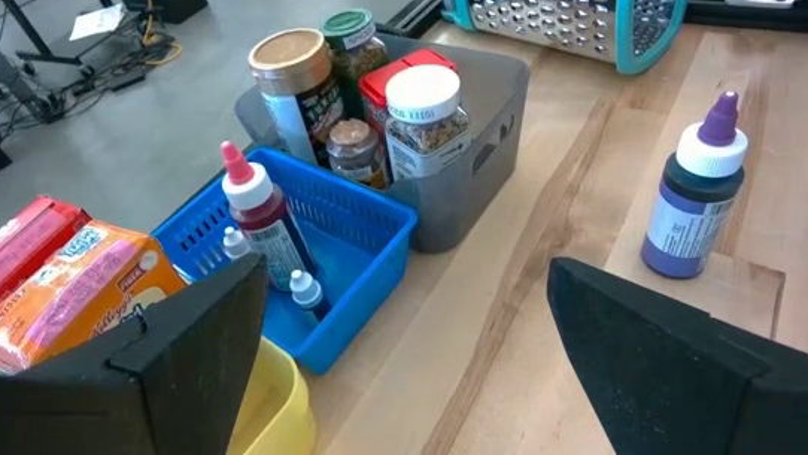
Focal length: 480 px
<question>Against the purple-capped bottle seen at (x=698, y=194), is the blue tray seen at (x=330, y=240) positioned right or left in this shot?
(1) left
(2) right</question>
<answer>(1) left</answer>
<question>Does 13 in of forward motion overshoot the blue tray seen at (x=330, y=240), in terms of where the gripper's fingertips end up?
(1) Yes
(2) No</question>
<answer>(1) Yes</answer>
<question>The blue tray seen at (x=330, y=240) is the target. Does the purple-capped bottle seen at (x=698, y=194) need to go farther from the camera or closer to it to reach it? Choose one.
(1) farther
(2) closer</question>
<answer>(1) farther</answer>
